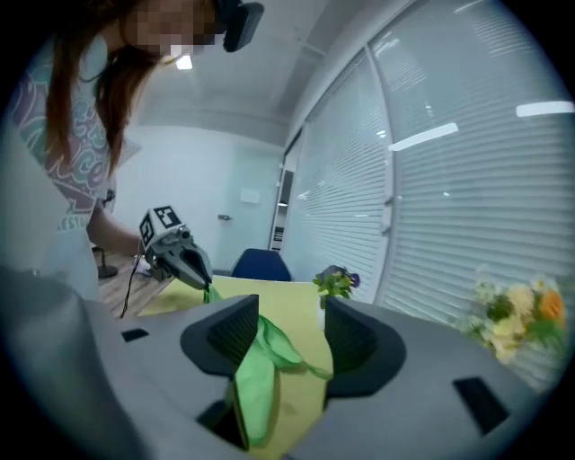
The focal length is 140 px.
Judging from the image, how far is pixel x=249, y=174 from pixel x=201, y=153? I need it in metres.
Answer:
The distance is about 0.899 metres.
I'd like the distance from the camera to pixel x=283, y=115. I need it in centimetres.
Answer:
Depth: 215.7 centimetres.
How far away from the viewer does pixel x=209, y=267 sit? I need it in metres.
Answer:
About 0.262 metres.
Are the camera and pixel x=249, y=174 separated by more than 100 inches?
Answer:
nope
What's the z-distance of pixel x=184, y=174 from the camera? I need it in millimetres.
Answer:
About 1763 millimetres from the camera.
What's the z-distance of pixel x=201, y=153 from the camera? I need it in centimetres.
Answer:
Somewhere near 181.2 centimetres.
